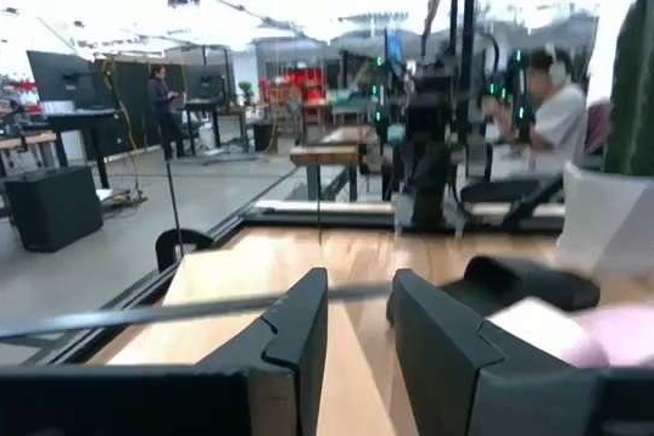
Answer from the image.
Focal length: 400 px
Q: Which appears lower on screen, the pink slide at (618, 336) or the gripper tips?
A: the pink slide at (618, 336)
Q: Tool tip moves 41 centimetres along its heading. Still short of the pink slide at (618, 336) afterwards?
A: no
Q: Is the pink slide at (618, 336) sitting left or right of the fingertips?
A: right
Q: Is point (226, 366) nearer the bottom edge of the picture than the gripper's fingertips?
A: yes
